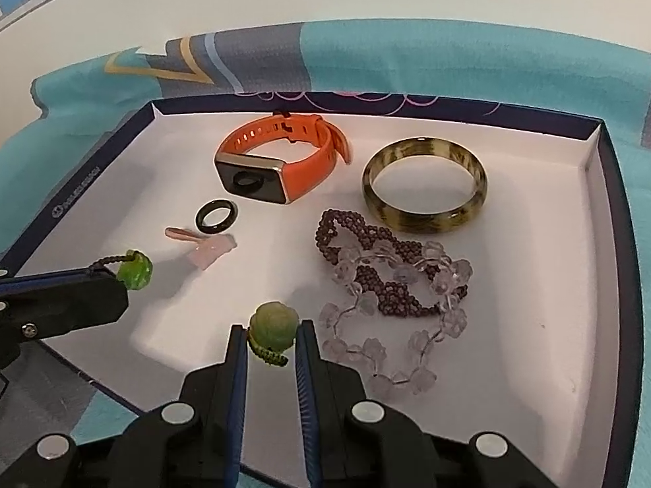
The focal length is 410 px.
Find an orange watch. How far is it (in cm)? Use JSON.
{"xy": [260, 178], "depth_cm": 20.1}
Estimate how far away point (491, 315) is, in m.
0.136
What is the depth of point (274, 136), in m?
0.248
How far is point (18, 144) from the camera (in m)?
0.434
